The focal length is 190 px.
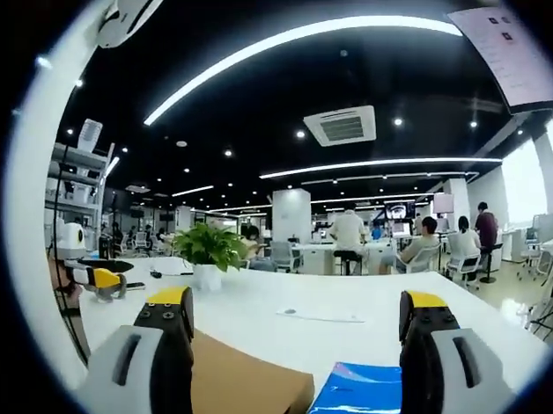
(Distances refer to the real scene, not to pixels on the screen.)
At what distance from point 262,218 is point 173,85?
425.9cm

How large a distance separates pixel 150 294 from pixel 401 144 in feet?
12.96

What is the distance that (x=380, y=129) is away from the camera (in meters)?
2.51

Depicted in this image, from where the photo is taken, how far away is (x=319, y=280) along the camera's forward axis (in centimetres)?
97.0

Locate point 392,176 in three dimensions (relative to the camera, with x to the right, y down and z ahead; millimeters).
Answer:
(3047, -834, 4186)

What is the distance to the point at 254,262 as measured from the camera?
116.71 inches

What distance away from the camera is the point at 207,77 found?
143.2cm

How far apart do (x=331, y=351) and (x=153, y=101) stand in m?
2.87

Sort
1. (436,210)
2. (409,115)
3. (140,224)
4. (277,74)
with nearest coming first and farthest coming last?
(277,74) < (409,115) < (436,210) < (140,224)

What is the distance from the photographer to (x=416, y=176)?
12.909 feet

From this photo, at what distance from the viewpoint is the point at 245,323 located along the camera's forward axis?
47.3 centimetres

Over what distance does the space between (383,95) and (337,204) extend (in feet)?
11.61

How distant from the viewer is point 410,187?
14.228ft

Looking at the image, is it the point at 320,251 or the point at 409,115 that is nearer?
the point at 409,115

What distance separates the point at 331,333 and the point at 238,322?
10.96 inches

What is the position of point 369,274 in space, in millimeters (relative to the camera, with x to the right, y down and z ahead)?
(1490, 1105, 2595)

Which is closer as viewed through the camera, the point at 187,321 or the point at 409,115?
the point at 187,321

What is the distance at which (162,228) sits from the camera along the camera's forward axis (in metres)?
5.18

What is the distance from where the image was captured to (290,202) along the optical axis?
5.25m

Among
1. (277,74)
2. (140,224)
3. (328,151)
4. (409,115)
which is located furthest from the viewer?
(140,224)

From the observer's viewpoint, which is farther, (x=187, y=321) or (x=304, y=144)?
(x=304, y=144)

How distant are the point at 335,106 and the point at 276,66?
3.344ft

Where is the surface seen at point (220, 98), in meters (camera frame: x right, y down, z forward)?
(-0.777, -1.451, 2.114)
